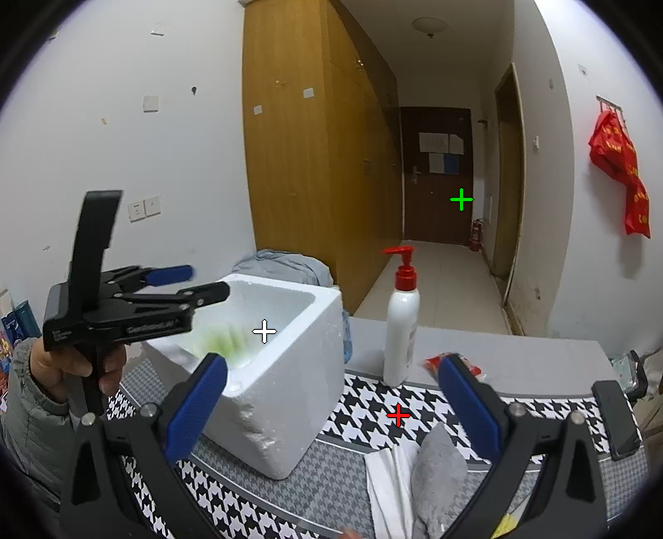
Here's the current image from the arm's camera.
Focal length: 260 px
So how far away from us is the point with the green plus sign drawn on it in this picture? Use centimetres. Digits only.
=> 315.1
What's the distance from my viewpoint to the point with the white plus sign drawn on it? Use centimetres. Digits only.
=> 34.9
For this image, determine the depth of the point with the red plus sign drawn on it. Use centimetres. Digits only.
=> 29.5
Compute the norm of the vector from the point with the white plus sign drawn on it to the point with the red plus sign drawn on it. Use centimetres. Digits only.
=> 21.8
